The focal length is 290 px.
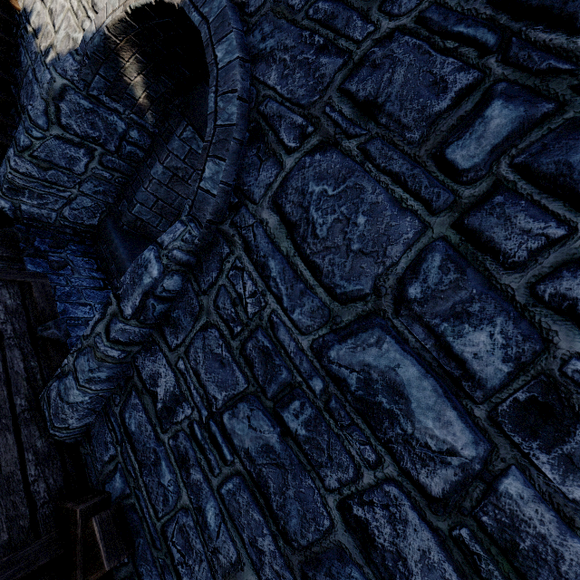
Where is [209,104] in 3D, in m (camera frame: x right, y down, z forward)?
(-0.59, -1.36, 2.13)

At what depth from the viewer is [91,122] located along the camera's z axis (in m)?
3.80

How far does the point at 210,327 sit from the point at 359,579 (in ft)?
5.26

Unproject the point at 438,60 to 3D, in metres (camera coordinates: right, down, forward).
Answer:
(0.73, -1.14, 1.44)

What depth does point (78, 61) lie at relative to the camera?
3.34 m

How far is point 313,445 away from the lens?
5.26ft

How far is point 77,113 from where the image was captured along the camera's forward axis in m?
3.65

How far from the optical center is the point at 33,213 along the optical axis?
13.9 feet

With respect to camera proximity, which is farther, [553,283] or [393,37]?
[393,37]

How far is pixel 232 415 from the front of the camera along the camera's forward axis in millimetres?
1907

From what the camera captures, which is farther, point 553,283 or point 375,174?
point 375,174

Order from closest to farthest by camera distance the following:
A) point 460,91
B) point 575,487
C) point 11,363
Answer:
point 575,487, point 460,91, point 11,363

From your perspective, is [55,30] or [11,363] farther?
[55,30]

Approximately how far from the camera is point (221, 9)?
2146 millimetres

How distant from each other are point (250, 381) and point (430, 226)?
53.7 inches

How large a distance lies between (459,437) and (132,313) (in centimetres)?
220

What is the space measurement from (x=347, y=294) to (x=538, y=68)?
49.8 inches

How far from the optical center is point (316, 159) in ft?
5.72

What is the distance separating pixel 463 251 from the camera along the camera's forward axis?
1.31 meters

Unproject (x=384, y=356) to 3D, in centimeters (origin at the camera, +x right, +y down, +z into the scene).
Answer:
(47, 33, 145)

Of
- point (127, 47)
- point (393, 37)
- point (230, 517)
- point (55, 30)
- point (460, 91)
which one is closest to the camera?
point (460, 91)

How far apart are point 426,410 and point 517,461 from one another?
0.36m

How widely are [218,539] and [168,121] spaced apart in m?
4.88
